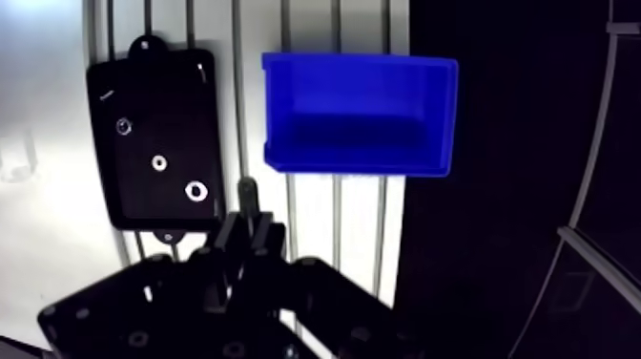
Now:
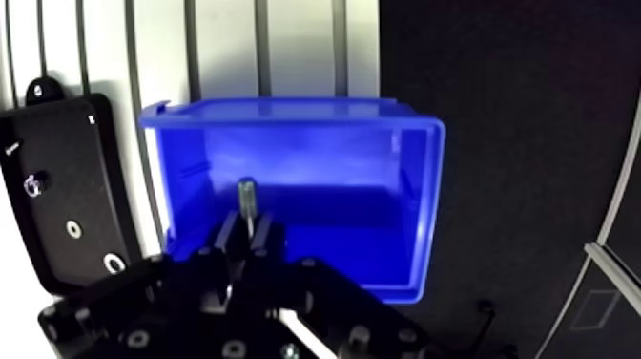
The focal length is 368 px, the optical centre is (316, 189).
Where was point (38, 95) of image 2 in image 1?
[145, 48]
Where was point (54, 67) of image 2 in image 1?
[159, 28]
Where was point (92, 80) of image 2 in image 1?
[196, 37]
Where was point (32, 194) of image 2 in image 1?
[123, 132]
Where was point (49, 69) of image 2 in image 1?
[153, 29]
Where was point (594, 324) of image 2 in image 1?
[571, 306]
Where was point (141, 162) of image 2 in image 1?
[235, 102]
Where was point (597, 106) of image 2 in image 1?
[563, 101]
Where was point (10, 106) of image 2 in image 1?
[105, 59]
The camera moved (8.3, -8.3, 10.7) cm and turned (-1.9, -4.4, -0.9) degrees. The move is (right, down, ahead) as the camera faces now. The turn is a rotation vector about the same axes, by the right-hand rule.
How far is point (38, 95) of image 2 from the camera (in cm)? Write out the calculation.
Match in image 1: (145, 48)
Lens distortion: too large to triangulate
Depth by eye ~ 23.5 cm
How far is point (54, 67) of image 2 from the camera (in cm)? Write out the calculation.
Match in image 1: (159, 28)
Lens distortion: too large to triangulate
Depth by eye ~ 23.6 cm
